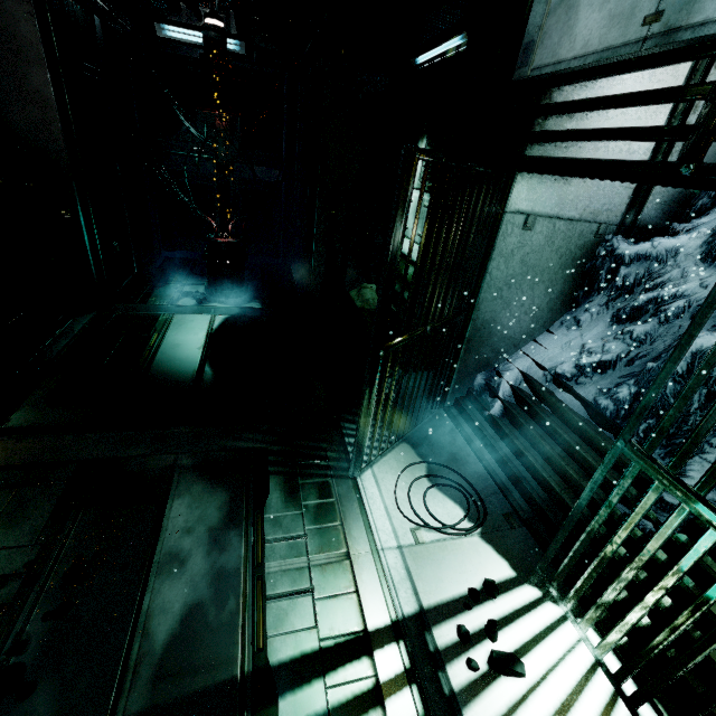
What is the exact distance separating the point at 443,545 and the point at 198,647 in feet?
6.58

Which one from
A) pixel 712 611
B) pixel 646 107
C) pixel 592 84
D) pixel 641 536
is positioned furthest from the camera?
pixel 646 107

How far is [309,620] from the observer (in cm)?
254

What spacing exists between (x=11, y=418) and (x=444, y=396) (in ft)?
16.4

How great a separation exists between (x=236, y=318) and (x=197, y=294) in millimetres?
1807

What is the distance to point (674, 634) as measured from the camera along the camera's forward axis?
6.72ft

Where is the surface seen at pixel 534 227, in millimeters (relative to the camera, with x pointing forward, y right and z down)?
(3953, 1946, -1439)

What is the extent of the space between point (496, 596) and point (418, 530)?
2.51 feet

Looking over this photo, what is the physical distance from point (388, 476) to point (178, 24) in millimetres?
9128

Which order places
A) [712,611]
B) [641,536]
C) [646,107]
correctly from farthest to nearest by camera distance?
[646,107], [641,536], [712,611]

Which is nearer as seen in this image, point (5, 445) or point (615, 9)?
point (615, 9)

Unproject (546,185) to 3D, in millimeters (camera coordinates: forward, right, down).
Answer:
(3740, 1969, -1806)

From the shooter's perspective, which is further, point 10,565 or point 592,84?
point 592,84

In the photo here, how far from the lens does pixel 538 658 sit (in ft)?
8.28

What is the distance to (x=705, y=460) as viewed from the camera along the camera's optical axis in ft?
9.25

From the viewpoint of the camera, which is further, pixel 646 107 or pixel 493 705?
pixel 646 107

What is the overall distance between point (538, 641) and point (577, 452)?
1.73 m

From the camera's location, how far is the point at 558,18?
2.68 m

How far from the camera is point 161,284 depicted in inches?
326

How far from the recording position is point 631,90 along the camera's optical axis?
3.46 m

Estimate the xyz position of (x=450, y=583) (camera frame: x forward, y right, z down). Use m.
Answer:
(2.90, 0.75, 1.83)

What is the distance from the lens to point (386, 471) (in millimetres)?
3863

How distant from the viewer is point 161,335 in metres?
5.77
